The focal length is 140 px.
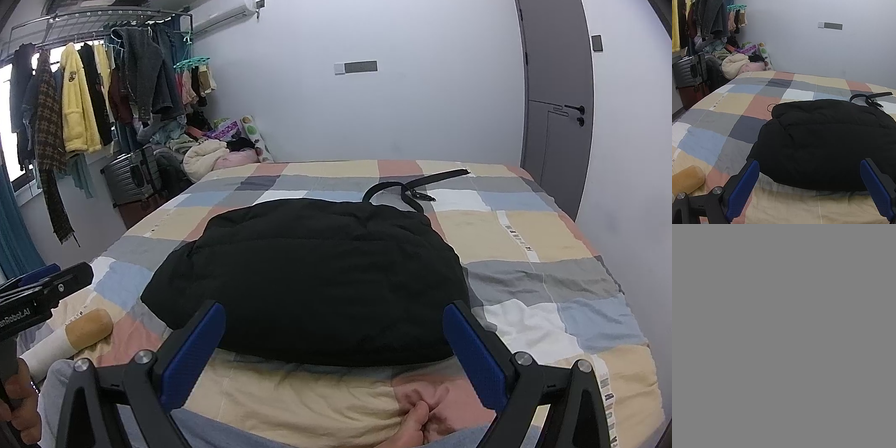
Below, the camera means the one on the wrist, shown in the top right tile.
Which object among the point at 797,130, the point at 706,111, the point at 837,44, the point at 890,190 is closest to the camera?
the point at 890,190

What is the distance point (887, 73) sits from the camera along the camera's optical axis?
1.701 meters

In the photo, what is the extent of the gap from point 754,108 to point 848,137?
55.8 centimetres

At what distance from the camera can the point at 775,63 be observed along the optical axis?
7.448 feet

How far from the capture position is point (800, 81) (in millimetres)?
1129

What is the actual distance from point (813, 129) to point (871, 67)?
197.3 centimetres

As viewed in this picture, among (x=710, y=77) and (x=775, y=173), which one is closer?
(x=775, y=173)

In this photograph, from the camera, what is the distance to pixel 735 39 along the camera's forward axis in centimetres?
219.3

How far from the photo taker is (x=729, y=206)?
0.217 feet

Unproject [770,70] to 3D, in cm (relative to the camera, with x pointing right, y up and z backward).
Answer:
(-23.0, 66.6, -224.4)

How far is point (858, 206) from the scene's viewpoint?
0.928ft

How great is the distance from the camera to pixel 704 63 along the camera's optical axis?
177.6 centimetres

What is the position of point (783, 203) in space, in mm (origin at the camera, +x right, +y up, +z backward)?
(-13, -238, -324)

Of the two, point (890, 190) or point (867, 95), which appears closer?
point (890, 190)

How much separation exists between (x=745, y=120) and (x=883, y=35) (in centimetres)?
208.6

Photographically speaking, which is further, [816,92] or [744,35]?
[744,35]

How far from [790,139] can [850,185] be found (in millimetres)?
197

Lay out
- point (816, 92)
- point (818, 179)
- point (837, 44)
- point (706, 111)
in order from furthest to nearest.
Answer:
1. point (837, 44)
2. point (816, 92)
3. point (706, 111)
4. point (818, 179)

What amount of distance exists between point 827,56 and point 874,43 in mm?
751

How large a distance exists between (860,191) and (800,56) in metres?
2.080

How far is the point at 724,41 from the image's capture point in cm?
190.9

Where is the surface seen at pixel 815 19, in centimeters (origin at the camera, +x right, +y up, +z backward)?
(38.5, 134.8, -173.0)

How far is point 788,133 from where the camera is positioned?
383 mm
